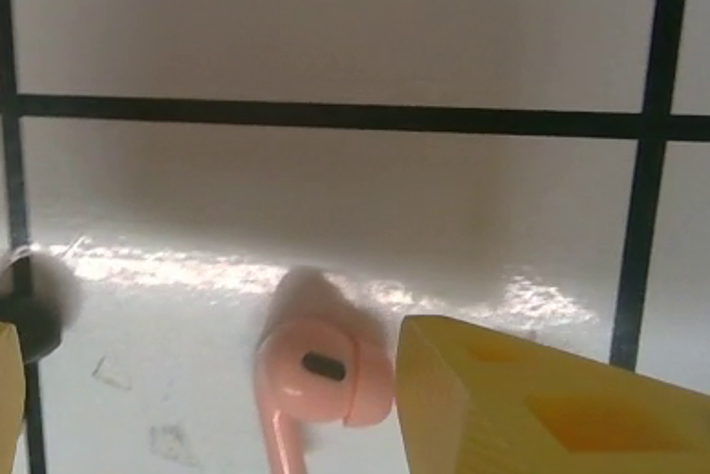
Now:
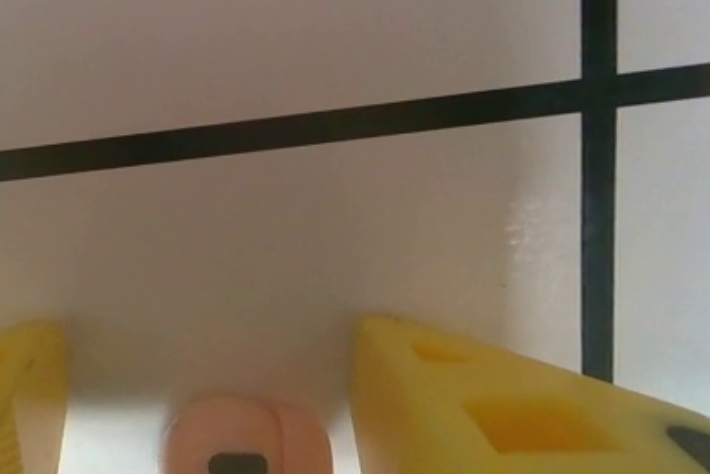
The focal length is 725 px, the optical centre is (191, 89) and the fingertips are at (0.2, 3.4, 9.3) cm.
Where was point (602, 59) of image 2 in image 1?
[662, 100]
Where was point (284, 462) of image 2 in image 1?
[358, 373]
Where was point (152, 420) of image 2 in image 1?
[257, 325]
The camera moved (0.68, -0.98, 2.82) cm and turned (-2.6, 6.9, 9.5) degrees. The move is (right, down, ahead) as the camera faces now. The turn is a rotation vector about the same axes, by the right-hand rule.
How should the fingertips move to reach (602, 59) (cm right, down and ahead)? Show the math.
Match in image 1: (662, 100)
Lens distortion: small
Without the rotation = (662, 100) rotated by (2.6, -6.9, -9.5) degrees = (541, 2)
Shift in x = 541 - 602 = -61 px
Pixels from centre = 541 - 191 = 350 px
Depth = (focal length * move right - pixels from centre * move ahead) / shift = (725 * 0.68 - 350 * 2.82) / (-61) = (493 - 987) / (-61) = -494 / (-61) = 8.1 cm
Right of the camera = (x - centre x) * depth / focal length = (602 - 191) * 8.1 / 725 = 4.6 cm
Down from the camera = (y - centre y) * depth / focal length = (59 - 89) * 8.1 / 725 = -0.3 cm
From the fingertips = (right, down, depth) - fingertips = (4.6, -0.3, 8.1) - (0.2, 3.4, 9.3) = (4.4, -3.7, -1.2) cm
Would closing now pinch that exact spot? no
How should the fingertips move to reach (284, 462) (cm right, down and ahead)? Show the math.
Match in image 1: (358, 373)
Lens distortion: small
Without the rotation = (358, 373) rotated by (2.6, -6.9, -9.5) degrees = (306, 307)
Shift in y = 307 - 462 = -155 px
Pixels from centre = 307 - 89 = 218 px
Depth = (focal length * move down - pixels from centre * move ahead) / shift = (725 * (-0.98) - 218 * 2.82) / (-155) = (-710.5 - 614.76) / (-155) = -1325.26 / (-155) = 8.6 cm
Right of the camera = (x - centre x) * depth / focal length = (284 - 191) * 8.6 / 725 = 1.1 cm
Down from the camera = (y - centre y) * depth / focal length = (462 - 89) * 8.6 / 725 = 4.4 cm
From the fingertips = (right, down, depth) - fingertips = (1.1, 4.4, 8.6) - (0.2, 3.4, 9.3) = (0.9, 1.0, -0.7) cm
Would closing now pinch that exact spot? yes
